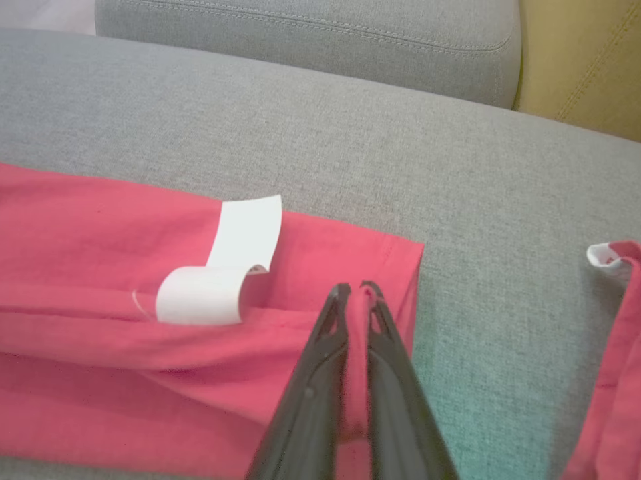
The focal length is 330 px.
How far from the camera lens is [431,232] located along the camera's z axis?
0.167 meters

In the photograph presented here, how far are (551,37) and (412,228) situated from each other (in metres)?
0.352

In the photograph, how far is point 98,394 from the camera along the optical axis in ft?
0.395

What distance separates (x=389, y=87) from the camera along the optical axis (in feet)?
0.882

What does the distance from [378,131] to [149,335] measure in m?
0.177

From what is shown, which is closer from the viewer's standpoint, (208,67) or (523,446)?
(523,446)

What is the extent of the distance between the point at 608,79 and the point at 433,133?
22.2 cm

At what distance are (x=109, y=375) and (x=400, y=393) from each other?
4.41 inches

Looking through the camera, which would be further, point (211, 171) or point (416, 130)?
point (416, 130)

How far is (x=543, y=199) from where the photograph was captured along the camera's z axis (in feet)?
0.603

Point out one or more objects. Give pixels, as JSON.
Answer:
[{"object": "label", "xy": [218, 280]}]

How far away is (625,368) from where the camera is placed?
9.7 centimetres

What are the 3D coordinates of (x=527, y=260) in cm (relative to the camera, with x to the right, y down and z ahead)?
(10.5, 1.0, 15.8)

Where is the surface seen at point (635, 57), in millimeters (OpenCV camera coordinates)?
(274, -162, 264)

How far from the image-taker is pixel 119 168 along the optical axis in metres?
0.193

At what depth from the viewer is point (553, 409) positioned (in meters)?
0.119

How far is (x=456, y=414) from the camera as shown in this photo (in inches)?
4.71

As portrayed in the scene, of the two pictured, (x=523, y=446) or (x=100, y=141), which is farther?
(x=100, y=141)
